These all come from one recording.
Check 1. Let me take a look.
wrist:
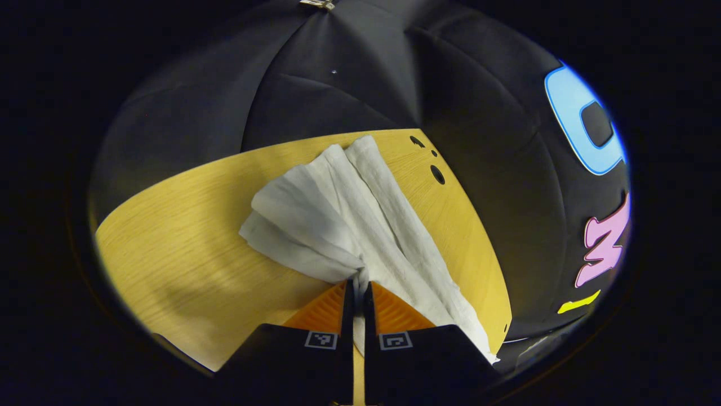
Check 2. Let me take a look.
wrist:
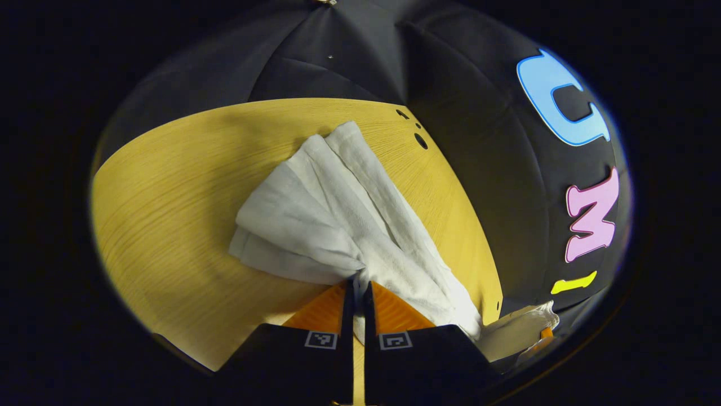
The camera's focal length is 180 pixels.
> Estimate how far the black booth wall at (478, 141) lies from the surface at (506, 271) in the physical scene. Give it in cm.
approximately 57 cm
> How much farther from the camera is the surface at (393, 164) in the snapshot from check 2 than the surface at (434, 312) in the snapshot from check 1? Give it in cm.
10 cm
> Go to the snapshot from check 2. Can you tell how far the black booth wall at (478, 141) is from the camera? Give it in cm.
approximately 40 cm
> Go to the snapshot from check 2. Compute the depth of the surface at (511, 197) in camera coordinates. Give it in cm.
approximately 39 cm
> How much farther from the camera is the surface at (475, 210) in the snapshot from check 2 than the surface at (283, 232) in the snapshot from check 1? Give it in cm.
41 cm
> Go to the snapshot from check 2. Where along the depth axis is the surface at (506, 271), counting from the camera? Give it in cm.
approximately 50 cm
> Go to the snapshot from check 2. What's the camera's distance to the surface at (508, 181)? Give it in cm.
approximately 38 cm
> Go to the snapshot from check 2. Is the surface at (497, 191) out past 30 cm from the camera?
yep
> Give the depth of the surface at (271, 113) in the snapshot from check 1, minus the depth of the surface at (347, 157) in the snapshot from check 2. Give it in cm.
19 cm
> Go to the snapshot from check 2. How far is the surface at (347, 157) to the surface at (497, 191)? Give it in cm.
approximately 48 cm
